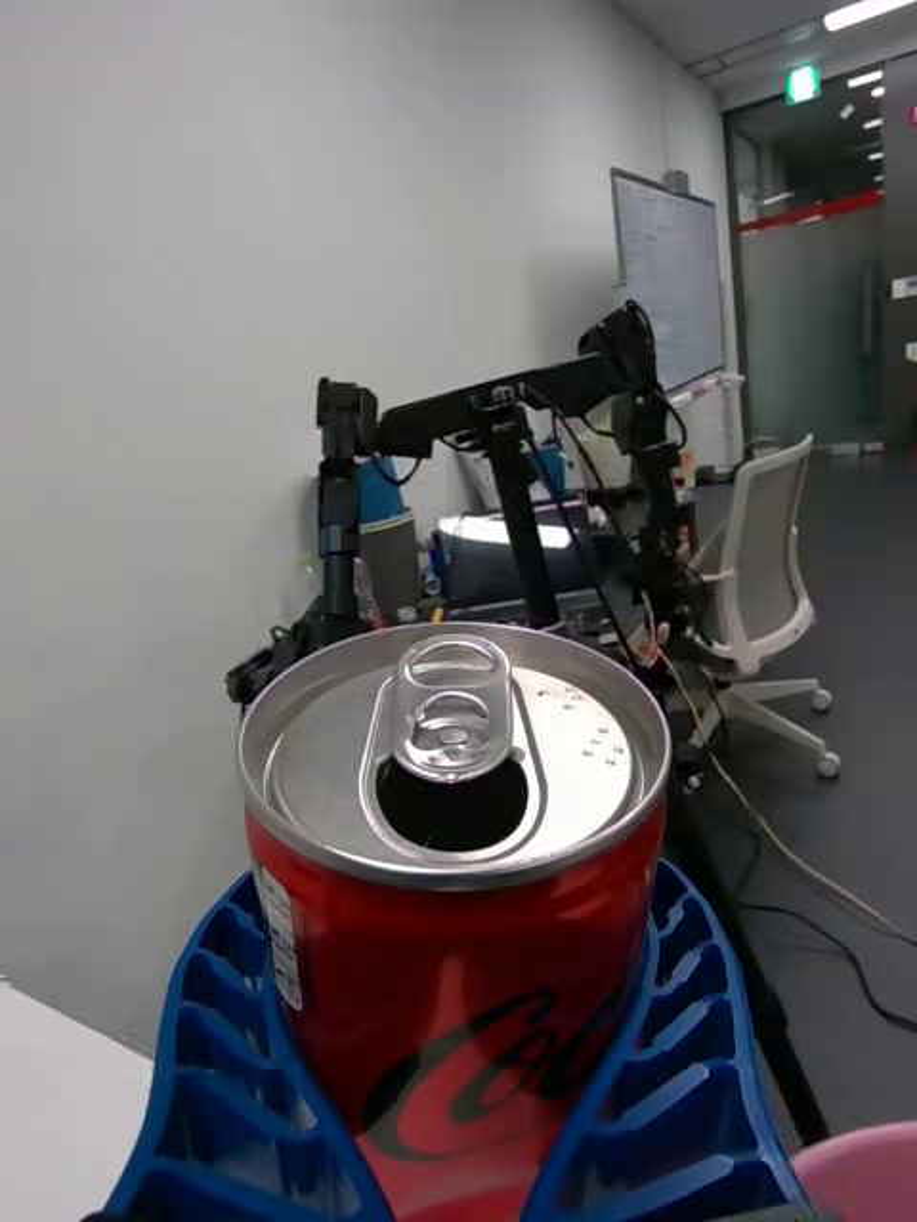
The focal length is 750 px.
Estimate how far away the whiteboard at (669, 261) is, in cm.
327.9
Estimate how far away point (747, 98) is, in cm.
573.0
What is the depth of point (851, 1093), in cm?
127.9
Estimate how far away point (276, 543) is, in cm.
177.4
